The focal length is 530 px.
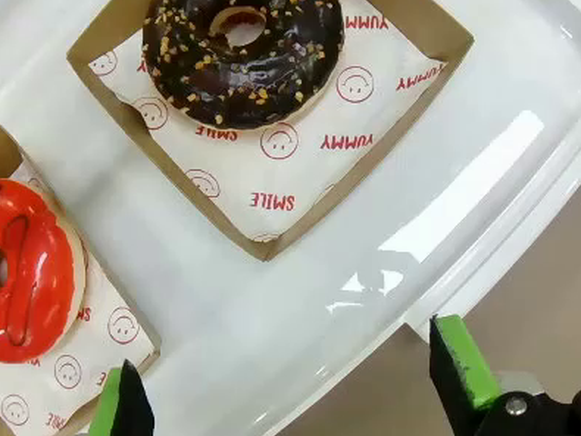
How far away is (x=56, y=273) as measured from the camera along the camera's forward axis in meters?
0.211

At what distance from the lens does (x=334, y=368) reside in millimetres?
233

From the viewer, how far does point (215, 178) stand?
0.239m

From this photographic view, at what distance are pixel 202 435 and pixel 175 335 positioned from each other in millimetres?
49

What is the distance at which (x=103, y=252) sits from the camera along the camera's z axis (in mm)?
239

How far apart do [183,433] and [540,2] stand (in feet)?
0.900

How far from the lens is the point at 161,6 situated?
0.737 feet

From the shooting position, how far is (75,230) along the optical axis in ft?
0.753

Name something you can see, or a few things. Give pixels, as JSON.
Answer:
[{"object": "red-glazed donut", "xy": [3, 268]}]

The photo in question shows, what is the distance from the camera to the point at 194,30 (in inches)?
8.84

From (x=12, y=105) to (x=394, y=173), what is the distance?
0.652 ft

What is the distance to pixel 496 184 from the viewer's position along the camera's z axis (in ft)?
0.772

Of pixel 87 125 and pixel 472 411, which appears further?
pixel 87 125

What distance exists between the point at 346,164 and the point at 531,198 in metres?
0.087

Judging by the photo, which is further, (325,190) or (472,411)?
(325,190)

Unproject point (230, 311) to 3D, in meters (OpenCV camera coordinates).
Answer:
(-0.026, 0.042, 0.234)

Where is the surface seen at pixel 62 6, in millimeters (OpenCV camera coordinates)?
(-121, -114, 253)

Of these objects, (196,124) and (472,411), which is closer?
(472,411)
